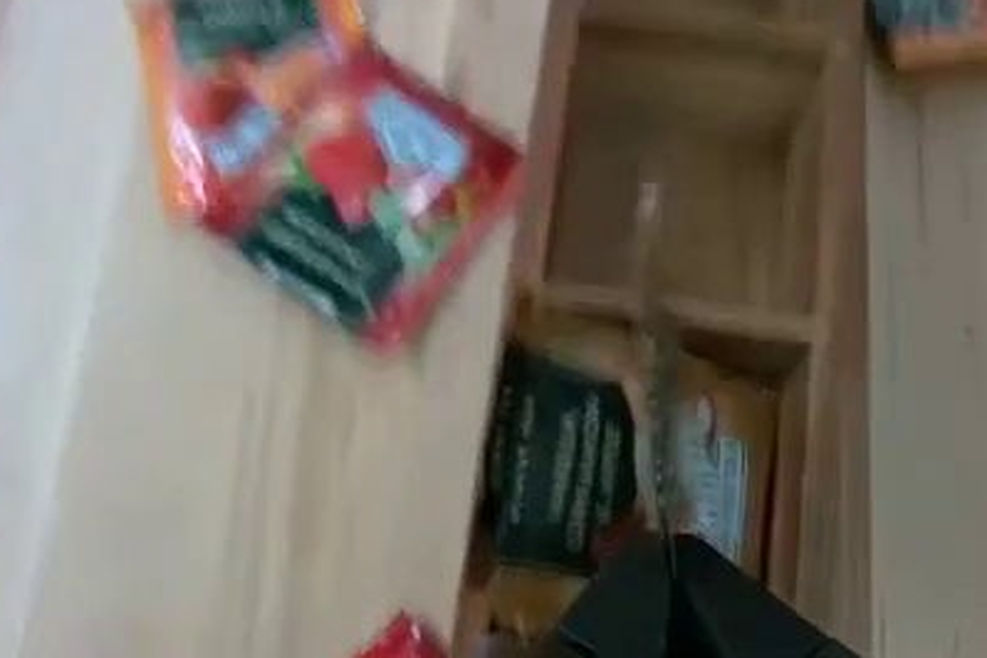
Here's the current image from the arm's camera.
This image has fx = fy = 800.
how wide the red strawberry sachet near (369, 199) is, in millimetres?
roughly 63 mm
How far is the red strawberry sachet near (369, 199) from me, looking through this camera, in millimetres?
227 mm.
